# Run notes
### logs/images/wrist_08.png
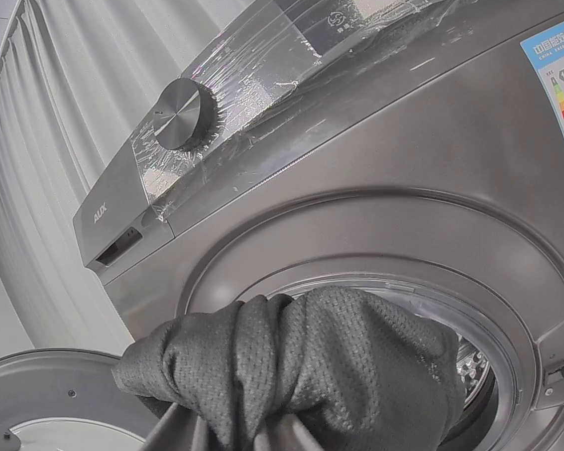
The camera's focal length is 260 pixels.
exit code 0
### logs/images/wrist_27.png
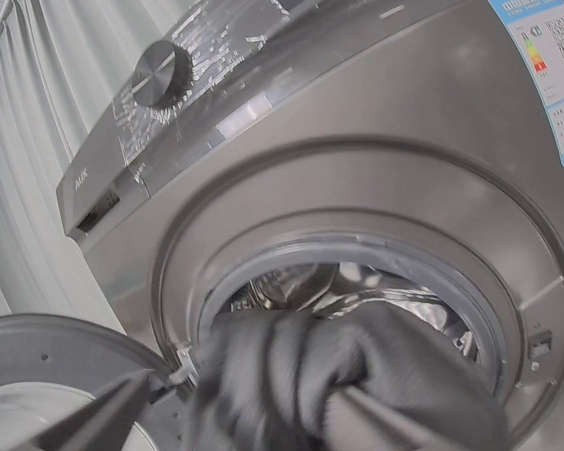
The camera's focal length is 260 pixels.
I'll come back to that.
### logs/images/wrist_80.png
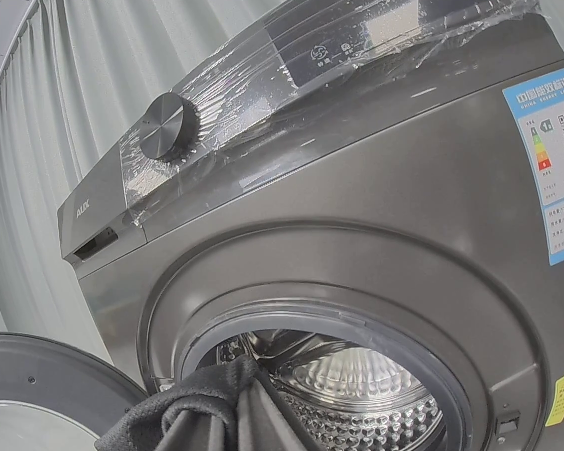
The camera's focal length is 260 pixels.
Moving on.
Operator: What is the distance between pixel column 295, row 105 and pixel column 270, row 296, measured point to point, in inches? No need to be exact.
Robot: 6 inches
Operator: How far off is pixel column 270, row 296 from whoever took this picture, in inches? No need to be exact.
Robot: 8 inches
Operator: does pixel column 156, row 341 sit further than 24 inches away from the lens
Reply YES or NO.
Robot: NO
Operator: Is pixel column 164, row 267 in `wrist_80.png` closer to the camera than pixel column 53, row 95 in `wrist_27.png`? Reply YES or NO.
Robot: YES
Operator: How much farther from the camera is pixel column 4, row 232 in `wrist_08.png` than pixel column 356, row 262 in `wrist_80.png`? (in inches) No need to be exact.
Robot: 63 inches
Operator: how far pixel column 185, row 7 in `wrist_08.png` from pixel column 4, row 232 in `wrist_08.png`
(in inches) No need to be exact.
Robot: 118 inches
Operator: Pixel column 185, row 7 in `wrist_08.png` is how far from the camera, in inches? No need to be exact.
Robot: 27 inches
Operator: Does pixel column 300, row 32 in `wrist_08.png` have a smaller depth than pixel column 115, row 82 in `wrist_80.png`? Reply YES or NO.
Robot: YES
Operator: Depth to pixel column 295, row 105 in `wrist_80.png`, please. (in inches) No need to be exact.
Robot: 6 inches
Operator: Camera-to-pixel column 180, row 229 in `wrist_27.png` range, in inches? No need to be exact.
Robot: 10 inches
